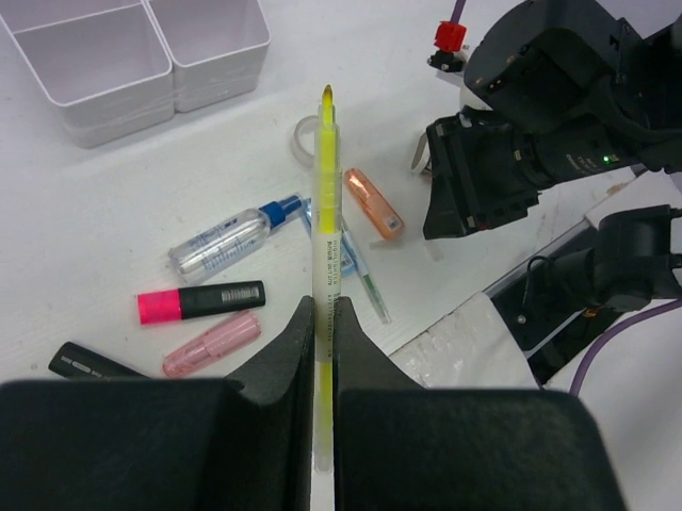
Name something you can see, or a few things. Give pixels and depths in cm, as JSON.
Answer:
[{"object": "yellow pen", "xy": [328, 213], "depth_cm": 13.1}]

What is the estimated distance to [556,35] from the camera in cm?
20.6

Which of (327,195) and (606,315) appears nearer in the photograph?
(327,195)

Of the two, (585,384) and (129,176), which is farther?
(585,384)

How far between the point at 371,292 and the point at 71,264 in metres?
0.268

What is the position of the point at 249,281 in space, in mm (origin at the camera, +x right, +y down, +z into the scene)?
(-88, 21, 376)

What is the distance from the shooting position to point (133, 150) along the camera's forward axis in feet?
1.249

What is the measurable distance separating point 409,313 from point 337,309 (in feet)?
1.008

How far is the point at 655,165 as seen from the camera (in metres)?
0.228

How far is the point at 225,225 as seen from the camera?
1.215ft

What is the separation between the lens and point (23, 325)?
1.054ft

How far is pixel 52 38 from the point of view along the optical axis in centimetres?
30.4

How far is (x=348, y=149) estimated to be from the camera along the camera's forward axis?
17.97 inches

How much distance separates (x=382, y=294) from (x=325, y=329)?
0.291 metres

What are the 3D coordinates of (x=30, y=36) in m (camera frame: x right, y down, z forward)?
(-0.225, -0.158, 0.292)

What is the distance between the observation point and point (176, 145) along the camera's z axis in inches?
15.54

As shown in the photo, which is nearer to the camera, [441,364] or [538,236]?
[441,364]

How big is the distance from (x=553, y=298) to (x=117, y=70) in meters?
0.501
